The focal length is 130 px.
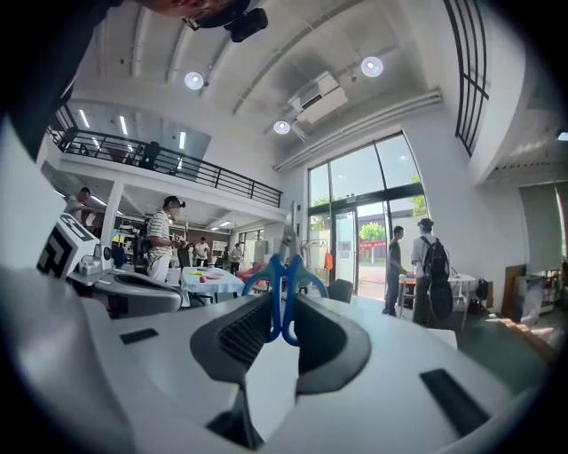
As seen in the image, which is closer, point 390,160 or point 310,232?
point 390,160

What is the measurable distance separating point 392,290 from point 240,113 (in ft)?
21.880

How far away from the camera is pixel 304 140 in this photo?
4.478 metres

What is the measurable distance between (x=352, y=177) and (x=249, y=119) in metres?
4.366

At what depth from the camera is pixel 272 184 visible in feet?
17.031

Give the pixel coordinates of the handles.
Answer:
(282, 297)

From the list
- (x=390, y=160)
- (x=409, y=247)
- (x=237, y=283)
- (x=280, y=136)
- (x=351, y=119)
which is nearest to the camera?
(x=237, y=283)

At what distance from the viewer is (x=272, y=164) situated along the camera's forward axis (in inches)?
206.17

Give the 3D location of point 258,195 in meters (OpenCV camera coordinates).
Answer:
(-1.043, -1.187, 4.750)

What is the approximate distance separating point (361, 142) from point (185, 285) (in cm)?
511.9

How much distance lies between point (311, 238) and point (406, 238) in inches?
106.21

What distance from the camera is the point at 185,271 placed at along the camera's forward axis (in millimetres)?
1487

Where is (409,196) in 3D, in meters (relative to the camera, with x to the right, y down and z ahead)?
(2.863, -0.738, 2.433)

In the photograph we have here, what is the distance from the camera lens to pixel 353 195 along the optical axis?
3.524 metres

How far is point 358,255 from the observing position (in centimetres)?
325.6

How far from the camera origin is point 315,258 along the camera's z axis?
158.71 inches

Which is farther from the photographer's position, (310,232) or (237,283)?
(310,232)

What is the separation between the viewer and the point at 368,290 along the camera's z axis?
9.568ft
